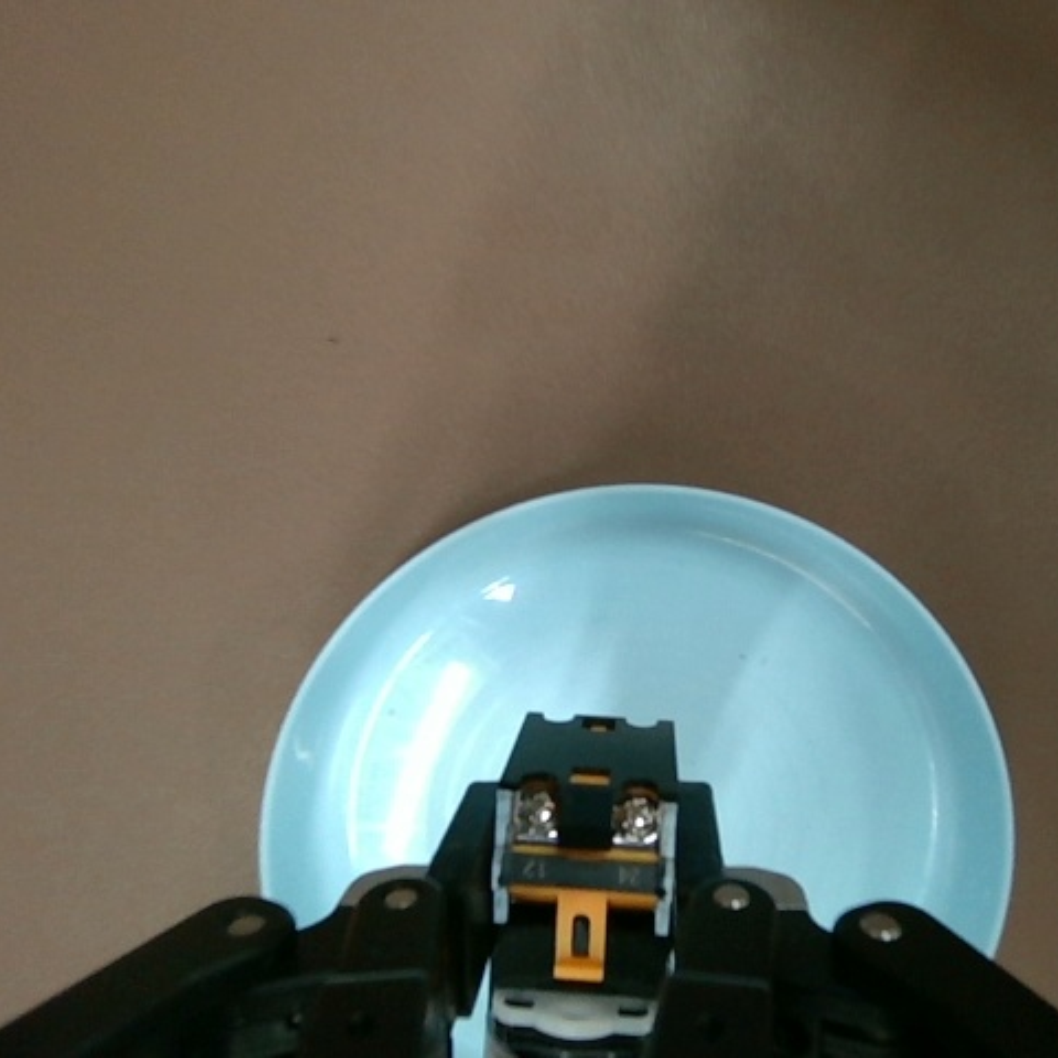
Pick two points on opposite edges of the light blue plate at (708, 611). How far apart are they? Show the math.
Physical size ≈ 16.9 cm
Edge pixels: (297, 698), (990, 725)
Size in the image = √((990 - 297)² + (725 - 698)²) = 694 px
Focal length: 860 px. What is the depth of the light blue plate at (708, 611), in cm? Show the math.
Distance from the camera = focal length · physical size / size in the image = 860 · 16.9 / 694 = 20.9 cm
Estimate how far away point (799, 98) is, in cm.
21.0
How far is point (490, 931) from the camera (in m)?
0.13
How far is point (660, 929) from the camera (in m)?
0.12
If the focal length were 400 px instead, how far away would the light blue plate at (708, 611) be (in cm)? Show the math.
Distance from the camera = focal length · physical size / size in the image = 400 · 16.9 / 694 = 9.7 cm
